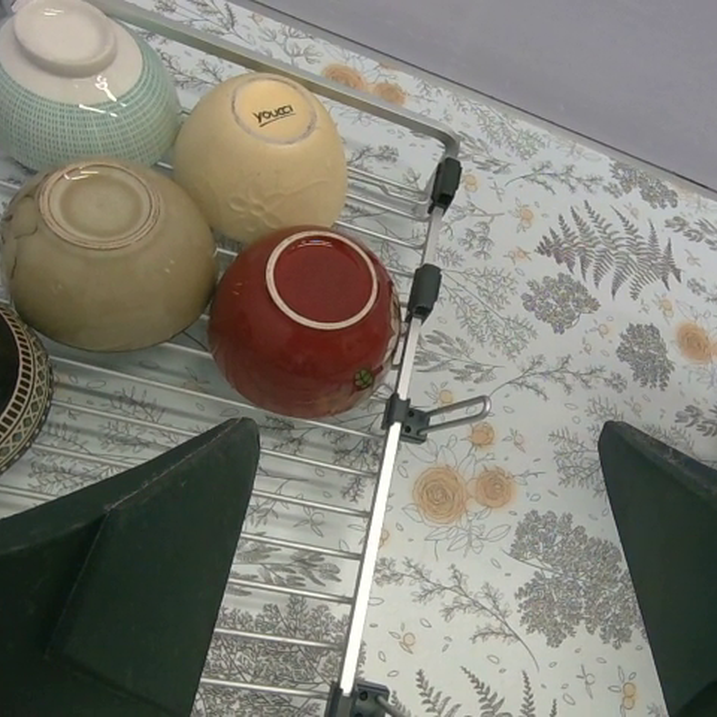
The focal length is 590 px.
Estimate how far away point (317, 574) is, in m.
0.358
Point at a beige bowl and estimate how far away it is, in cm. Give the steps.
Position in the image: (108, 250)
Edges: (108, 160), (108, 350)
Span in pixels = 350 - 160 = 190 px
Actual span ~ 9.8 cm
Depth = focal length * actual span / span in pixels = 590 * 9.8 / 190 = 30.4 cm
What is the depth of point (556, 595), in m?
0.404
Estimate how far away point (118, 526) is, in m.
0.085
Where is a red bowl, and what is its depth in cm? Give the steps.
Position in the image: (303, 314)
Edges: (275, 411), (334, 233)
Span in pixels = sqrt((334 - 275)**2 + (411 - 233)**2) = 188 px
Actual span ~ 10.4 cm
Depth = focal length * actual span / span in pixels = 590 * 10.4 / 188 = 32.6 cm
